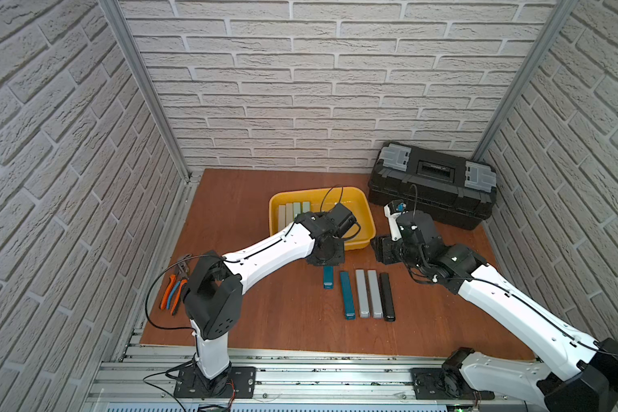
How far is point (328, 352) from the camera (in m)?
0.81
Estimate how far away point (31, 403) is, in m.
0.58
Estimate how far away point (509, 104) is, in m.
0.97
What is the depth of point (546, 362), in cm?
43.8
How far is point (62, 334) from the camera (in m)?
0.66
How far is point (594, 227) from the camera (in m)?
0.70
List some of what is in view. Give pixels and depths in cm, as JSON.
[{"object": "black bar", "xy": [389, 313], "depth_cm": 85.8}, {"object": "aluminium front mounting rail", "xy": [143, 378], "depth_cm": 65.8}, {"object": "orange handled pliers", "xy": [173, 278], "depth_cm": 91.9}, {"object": "black plastic toolbox", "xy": [450, 190], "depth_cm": 96.4}]
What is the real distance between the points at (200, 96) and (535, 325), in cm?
106.6
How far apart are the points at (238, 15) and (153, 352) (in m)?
0.97
